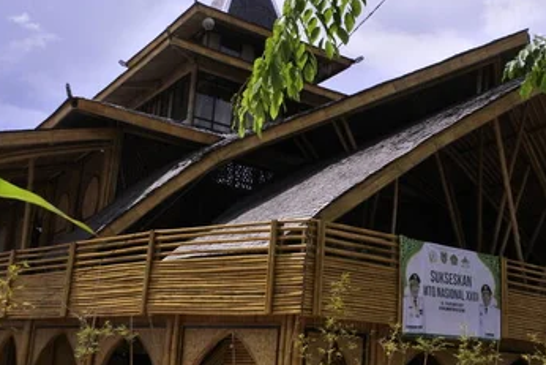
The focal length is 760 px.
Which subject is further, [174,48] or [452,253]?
[174,48]

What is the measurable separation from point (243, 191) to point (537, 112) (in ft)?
21.3

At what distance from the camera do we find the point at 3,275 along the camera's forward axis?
1560 centimetres

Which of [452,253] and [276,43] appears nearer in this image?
[276,43]

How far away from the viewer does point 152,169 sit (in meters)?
17.0

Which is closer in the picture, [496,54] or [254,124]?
[254,124]

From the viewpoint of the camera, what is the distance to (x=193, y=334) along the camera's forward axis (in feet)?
37.5

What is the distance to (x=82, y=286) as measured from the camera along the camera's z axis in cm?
1283

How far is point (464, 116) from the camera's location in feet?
41.6

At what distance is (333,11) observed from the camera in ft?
9.56

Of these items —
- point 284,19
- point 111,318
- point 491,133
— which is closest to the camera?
point 284,19

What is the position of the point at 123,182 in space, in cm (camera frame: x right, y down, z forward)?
(-315, 2, 1658)

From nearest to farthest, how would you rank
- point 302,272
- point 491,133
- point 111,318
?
point 302,272, point 111,318, point 491,133

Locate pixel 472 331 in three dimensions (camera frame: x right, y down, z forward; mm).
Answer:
(3134, 2330, 11587)

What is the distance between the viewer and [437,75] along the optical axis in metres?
16.1

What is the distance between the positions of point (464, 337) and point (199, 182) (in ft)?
23.9

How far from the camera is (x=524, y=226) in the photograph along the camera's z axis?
17926 mm

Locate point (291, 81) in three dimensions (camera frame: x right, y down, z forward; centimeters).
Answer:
(7, -40, 303)

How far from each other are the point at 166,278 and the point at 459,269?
4.52m

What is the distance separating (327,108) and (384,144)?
1610 millimetres

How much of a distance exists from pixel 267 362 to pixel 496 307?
13.4 ft

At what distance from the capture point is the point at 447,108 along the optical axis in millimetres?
16733

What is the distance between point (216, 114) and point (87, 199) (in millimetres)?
4003
